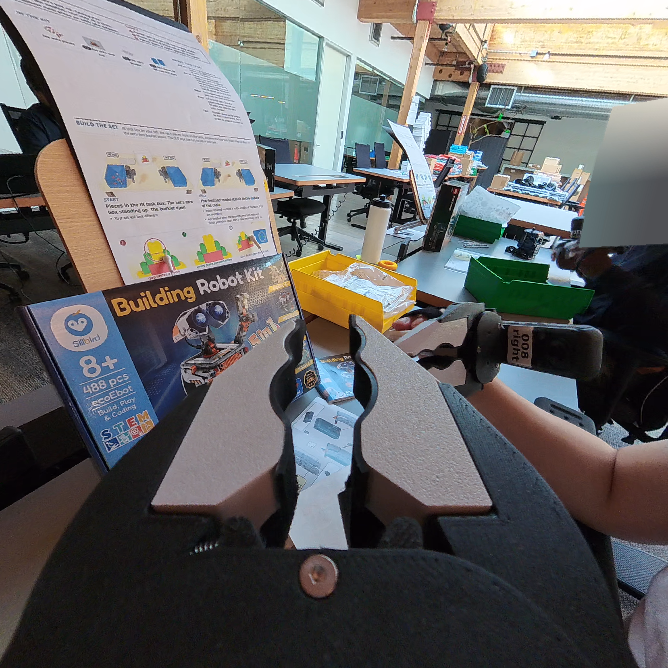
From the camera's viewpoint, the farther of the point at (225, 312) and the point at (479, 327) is the point at (225, 312).
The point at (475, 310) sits 31.4 cm from the camera.
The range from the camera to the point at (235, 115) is 53.6 cm.
